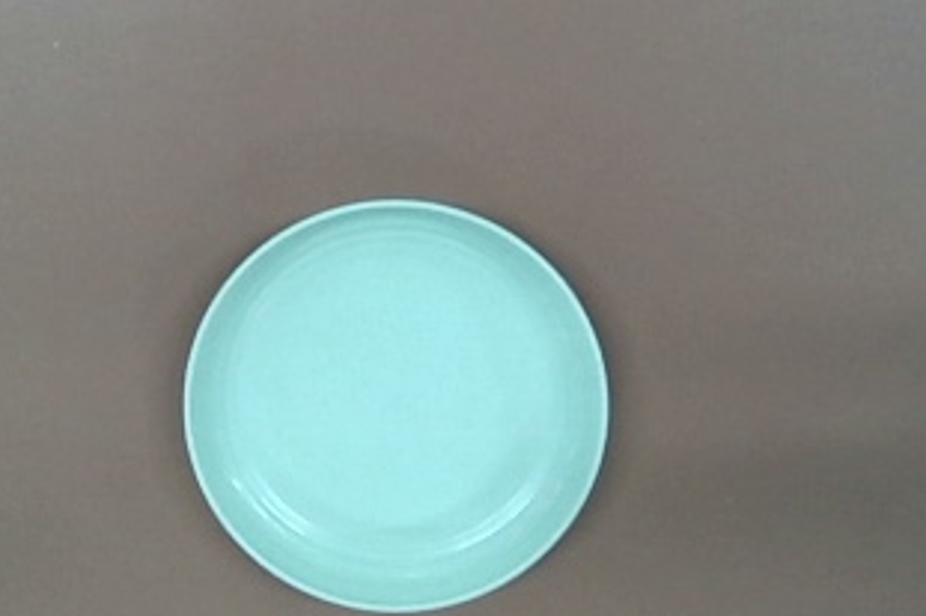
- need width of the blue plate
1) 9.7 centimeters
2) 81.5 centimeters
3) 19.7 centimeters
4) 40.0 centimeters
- 3
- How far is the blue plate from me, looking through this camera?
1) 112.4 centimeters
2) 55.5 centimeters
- 2
